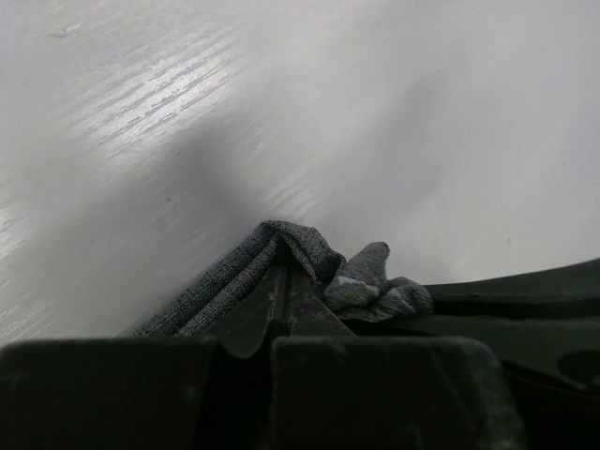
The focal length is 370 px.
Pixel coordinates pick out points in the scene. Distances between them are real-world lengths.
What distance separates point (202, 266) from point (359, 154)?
0.09 meters

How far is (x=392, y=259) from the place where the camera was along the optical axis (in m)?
0.19

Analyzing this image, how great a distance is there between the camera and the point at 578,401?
6.4cm

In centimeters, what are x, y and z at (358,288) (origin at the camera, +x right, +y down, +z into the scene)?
(1.8, 1.8, 11.5)

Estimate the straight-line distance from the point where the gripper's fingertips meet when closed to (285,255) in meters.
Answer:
0.008

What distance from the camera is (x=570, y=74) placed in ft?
0.90

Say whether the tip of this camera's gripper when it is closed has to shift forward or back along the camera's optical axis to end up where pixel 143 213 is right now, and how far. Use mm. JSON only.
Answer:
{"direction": "back", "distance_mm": 27}

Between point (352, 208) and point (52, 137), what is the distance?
118 millimetres

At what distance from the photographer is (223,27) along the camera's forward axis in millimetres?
129

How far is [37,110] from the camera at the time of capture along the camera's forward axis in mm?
103

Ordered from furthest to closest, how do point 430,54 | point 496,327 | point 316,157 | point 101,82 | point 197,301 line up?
point 430,54, point 316,157, point 197,301, point 101,82, point 496,327

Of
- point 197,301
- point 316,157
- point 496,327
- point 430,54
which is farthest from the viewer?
point 430,54

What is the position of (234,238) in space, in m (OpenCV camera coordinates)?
(-0.026, 0.003, 0.142)

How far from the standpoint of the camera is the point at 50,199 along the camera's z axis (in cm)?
10.8

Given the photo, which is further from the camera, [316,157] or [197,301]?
[316,157]

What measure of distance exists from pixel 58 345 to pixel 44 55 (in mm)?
104

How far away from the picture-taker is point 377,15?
0.545 ft

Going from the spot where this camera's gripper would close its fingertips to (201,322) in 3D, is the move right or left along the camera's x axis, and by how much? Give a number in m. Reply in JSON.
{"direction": "left", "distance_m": 0.030}

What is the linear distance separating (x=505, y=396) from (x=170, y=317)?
117mm

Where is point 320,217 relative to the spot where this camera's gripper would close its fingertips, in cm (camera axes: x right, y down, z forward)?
(1.4, -2.2, 1.3)

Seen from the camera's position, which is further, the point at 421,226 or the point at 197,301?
the point at 421,226

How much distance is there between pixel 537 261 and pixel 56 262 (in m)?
0.31

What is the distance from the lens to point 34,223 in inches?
4.19

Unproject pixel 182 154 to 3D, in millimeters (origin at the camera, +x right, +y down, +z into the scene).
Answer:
(-42, -26, 127)

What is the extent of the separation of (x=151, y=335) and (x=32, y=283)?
0.04 meters

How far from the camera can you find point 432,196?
0.20 metres
